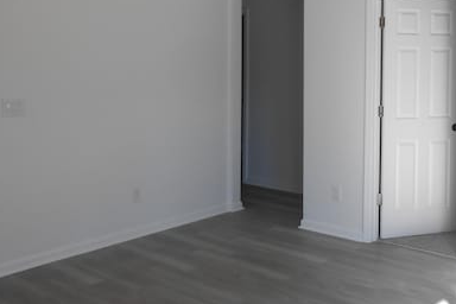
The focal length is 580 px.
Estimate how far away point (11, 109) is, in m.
4.113
